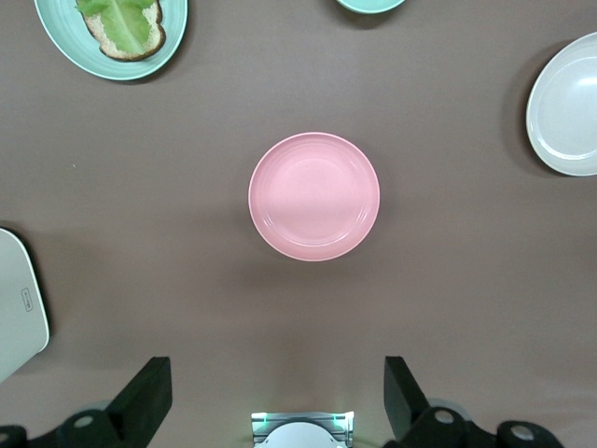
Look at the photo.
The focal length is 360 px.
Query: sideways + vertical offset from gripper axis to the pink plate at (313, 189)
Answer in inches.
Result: 1.1 in to the right, 3.4 in up
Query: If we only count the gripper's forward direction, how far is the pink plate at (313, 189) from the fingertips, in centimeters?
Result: approximately 40.9 cm
